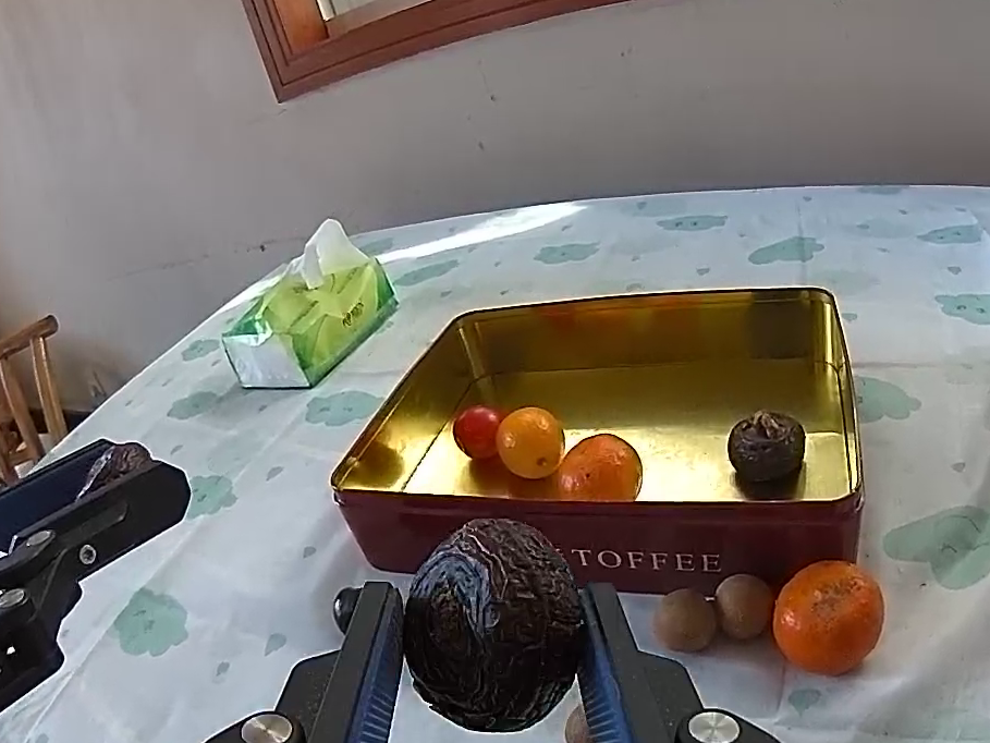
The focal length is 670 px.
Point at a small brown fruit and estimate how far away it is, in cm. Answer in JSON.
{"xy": [687, 617], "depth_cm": 23.2}
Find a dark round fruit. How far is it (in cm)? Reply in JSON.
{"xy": [493, 612], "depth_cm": 10.1}
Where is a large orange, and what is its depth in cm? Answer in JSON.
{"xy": [827, 622], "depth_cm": 19.9}
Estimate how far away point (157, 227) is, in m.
1.294
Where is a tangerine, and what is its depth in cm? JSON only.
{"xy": [602, 470], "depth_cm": 29.4}
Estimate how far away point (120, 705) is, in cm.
28.9
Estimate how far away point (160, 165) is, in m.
1.174
